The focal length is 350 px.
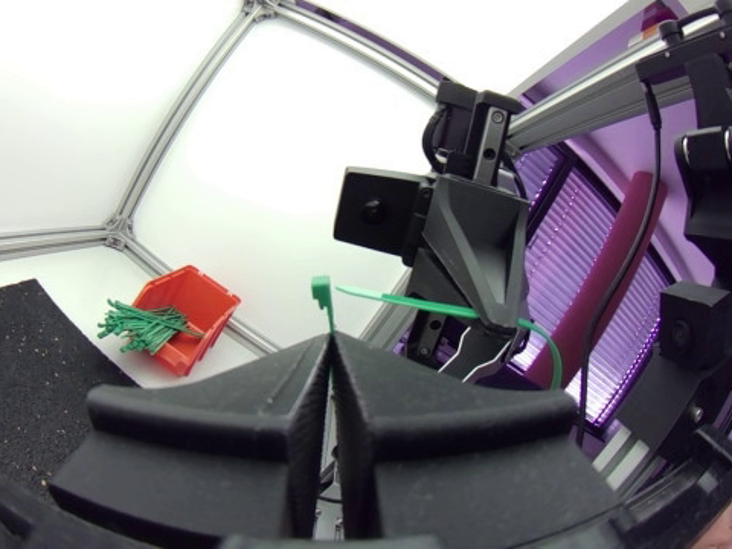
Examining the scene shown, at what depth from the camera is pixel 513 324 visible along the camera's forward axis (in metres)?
0.103

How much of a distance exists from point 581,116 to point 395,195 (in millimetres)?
479

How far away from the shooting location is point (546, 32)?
0.369m

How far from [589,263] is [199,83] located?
3.076 m

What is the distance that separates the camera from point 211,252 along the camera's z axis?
2.605ft

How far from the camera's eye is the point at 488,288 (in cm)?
11.2

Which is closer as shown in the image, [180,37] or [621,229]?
[180,37]

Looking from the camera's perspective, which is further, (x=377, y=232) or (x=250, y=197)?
(x=250, y=197)

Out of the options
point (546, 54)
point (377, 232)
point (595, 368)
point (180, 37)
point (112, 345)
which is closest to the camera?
point (377, 232)

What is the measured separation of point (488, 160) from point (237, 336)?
2.520 ft

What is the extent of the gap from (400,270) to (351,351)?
0.737 m

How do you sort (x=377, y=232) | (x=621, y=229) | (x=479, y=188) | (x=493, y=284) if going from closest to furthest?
(x=493, y=284), (x=479, y=188), (x=377, y=232), (x=621, y=229)

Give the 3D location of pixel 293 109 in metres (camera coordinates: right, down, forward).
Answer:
(-0.167, -0.392, 0.741)

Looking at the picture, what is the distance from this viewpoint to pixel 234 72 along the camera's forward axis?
0.716 meters

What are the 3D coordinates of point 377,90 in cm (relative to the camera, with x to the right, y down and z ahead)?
(3.5, -43.4, 74.1)

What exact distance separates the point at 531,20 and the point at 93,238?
3.294 feet

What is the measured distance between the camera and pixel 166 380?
50.8 cm

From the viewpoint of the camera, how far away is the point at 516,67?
500 mm

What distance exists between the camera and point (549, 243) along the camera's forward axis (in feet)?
8.406

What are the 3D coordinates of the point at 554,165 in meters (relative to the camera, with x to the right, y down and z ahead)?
(1.547, -0.840, 2.407)

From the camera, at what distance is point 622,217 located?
79.95 inches

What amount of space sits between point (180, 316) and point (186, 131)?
1.525ft
